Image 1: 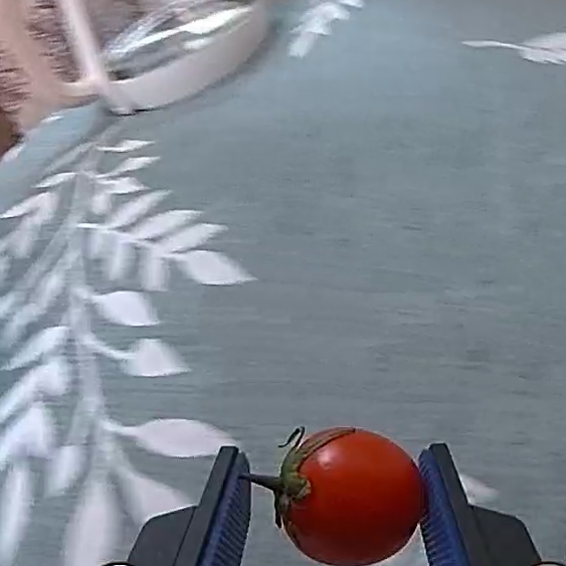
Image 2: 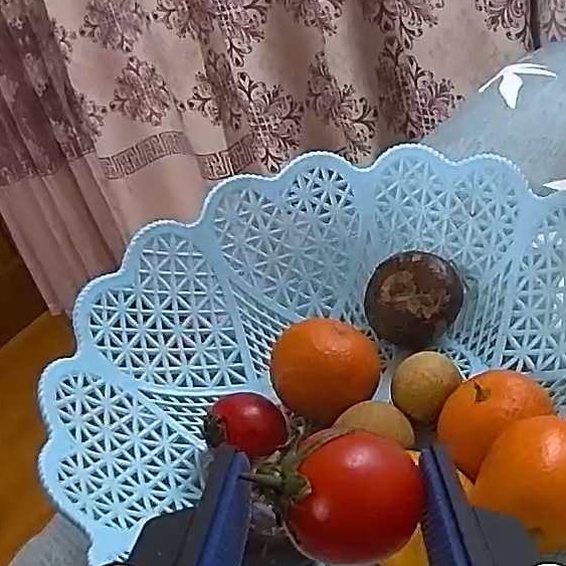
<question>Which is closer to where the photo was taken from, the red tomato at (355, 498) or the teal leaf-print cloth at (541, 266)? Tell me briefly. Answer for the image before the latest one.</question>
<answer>The red tomato is the nearer one.</answer>
